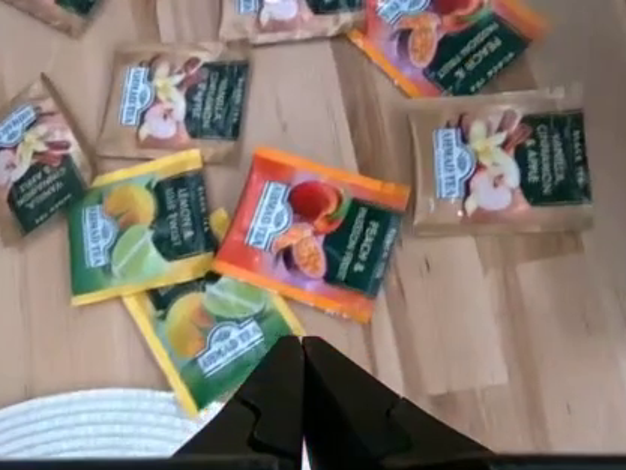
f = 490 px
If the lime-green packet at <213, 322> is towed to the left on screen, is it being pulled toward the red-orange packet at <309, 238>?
no

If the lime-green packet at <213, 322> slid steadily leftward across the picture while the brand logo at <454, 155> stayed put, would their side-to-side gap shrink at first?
no

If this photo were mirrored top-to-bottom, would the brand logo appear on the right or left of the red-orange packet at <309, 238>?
right

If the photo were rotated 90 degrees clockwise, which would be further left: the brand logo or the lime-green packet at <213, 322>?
the lime-green packet

